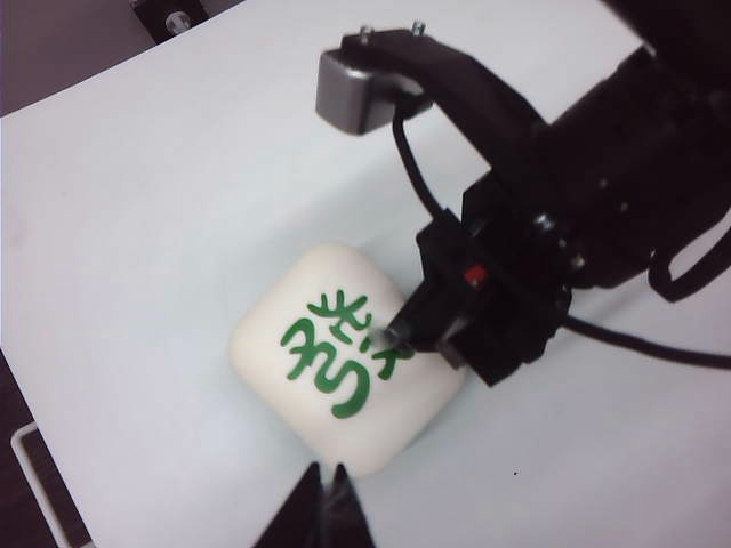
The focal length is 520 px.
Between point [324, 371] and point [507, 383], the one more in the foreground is point [324, 371].
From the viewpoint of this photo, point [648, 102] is 14.3 cm away.
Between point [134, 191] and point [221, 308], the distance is 9.9 cm.
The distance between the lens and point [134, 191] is 33.2 cm.
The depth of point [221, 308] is 30.9 cm.
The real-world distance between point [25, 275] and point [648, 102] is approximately 34.4 cm.
